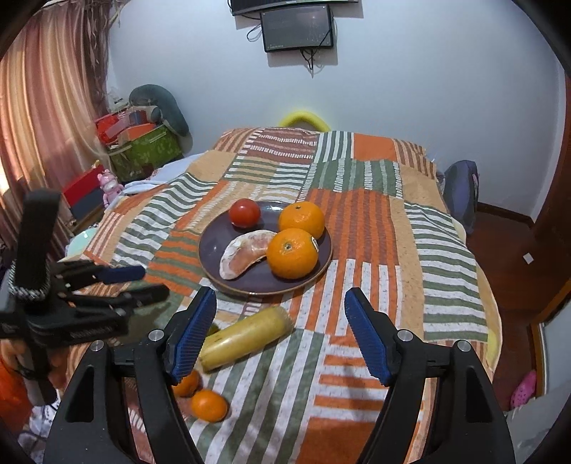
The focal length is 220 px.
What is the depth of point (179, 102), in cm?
133.3
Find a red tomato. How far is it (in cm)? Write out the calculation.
Location: (244, 213)
Endpoints: (230, 208), (259, 219)
Span in pixels = √((259 − 230)² + (219 − 208)²) = 31 px
Physical span ≈ 4.9 cm
Depth = focal length × physical span / span in pixels = 220 × 4.9 / 31 = 34.8 cm
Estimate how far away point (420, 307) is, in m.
0.23
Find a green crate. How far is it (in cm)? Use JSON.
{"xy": [142, 150], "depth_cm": 123.1}
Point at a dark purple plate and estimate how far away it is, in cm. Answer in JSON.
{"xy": [213, 250], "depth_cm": 31.8}
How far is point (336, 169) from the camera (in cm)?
47.4
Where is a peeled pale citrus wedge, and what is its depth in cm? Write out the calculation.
Location: (244, 253)
Endpoints: (236, 238), (254, 263)
Span in pixels = √((254 − 236)² + (263 − 238)²) = 31 px
Physical span ≈ 4.3 cm
Depth = focal length × physical span / span in pixels = 220 × 4.3 / 31 = 30.5 cm
